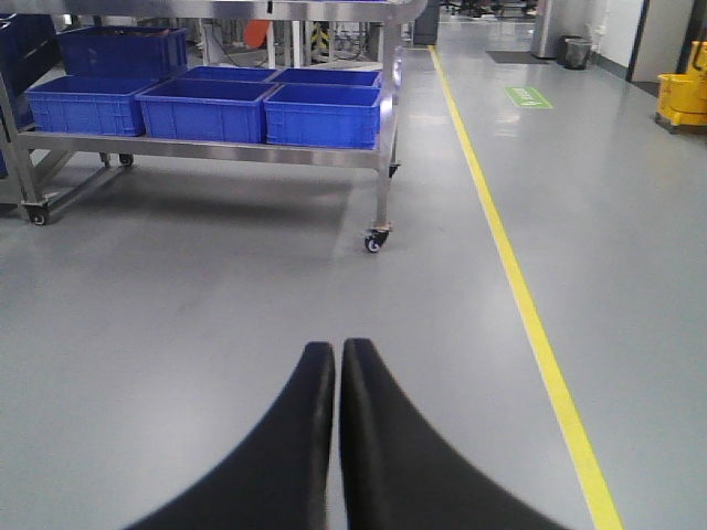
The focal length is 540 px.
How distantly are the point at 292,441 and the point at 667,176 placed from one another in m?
3.310

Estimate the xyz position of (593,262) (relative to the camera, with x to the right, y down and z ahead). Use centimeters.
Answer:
(94.5, 8.0, 205.1)

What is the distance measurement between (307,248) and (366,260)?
23.4cm

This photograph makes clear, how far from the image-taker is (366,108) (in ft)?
6.287

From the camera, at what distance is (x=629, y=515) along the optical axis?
44.24 inches

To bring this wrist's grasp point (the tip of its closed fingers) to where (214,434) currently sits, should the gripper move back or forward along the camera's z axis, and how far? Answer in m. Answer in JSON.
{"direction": "forward", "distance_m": 1.166}

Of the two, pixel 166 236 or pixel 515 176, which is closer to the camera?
pixel 166 236

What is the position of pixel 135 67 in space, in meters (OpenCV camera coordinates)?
(-0.844, -0.713, 2.263)

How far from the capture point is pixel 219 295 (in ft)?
5.896

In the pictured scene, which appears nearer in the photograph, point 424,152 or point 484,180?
point 484,180

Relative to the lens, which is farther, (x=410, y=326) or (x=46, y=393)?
(x=410, y=326)

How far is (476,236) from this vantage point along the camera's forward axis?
2216mm

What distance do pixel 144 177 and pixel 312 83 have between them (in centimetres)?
97.5

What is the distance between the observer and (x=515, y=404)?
1.394 m

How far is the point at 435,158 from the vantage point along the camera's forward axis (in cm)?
304.5

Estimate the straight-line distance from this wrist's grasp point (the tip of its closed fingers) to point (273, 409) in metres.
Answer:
0.036

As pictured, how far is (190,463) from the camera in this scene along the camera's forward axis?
1214 mm

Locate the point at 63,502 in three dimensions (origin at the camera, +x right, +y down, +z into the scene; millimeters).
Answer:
(-566, 537, 1124)

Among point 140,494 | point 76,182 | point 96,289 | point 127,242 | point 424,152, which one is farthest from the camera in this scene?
point 424,152

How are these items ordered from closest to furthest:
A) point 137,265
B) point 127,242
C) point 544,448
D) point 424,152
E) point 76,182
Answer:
point 544,448 < point 137,265 < point 127,242 < point 76,182 < point 424,152

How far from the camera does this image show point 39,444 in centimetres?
125.4

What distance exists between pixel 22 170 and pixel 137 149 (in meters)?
0.500

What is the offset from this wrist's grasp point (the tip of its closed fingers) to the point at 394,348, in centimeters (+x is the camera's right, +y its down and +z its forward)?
(15.6, 28.0, 145.2)

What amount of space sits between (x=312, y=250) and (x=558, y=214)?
3.699ft

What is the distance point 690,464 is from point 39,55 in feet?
8.660

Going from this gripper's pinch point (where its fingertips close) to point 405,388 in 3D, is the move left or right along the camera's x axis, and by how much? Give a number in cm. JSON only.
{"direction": "right", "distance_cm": 17.1}

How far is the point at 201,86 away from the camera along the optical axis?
2.268 m
